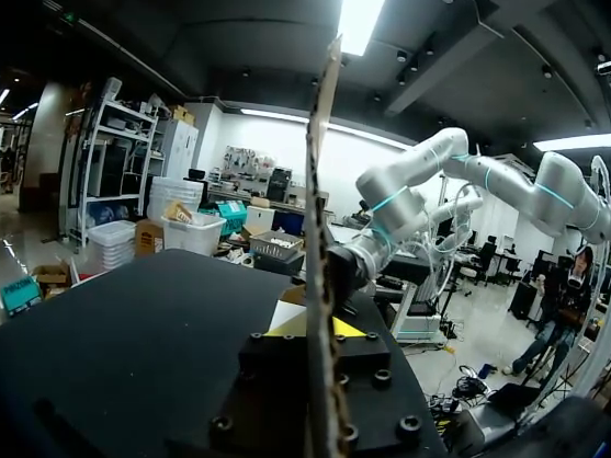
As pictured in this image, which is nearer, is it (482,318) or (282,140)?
(482,318)

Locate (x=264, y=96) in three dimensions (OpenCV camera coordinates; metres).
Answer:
(-0.878, -2.768, 4.246)

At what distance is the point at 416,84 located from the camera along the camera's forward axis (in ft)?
8.509

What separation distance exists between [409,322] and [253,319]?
152.4 centimetres

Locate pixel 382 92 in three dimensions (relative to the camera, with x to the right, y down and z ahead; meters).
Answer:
(1.474, -2.696, 3.800)

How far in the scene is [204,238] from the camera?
3.971 ft

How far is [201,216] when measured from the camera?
4.381ft

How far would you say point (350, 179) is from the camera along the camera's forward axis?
4.981m

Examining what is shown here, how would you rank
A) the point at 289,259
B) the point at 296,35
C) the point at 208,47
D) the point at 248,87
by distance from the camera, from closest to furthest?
the point at 289,259
the point at 296,35
the point at 208,47
the point at 248,87

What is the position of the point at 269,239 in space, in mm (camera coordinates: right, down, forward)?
(-207, 59, 1310)

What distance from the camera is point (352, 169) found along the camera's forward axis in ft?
16.301

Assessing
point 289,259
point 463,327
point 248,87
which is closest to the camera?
point 289,259

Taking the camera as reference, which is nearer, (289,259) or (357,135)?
(289,259)

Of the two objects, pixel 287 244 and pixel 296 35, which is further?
pixel 296 35

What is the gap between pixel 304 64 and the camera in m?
3.435

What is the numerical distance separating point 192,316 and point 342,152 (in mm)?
5042

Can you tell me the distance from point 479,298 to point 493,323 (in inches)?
46.76

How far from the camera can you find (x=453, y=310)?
100.31 inches

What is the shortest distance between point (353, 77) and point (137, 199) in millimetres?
4221

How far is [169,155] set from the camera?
329.7cm

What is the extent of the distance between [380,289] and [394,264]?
847 millimetres

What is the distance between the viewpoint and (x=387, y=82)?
3343mm

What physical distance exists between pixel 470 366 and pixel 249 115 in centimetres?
583.3
